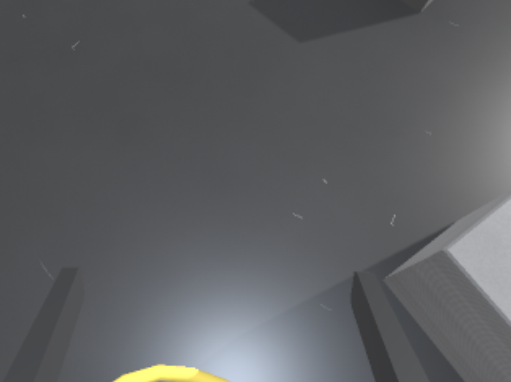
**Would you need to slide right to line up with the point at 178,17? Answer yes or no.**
No.

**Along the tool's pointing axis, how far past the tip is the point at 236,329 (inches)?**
1.0 in.

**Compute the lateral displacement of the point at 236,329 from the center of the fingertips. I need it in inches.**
Right by 0.3 in.

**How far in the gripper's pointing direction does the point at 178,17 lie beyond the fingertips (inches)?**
5.1 in.

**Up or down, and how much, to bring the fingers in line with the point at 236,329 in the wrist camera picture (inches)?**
Down by 1.7 in.

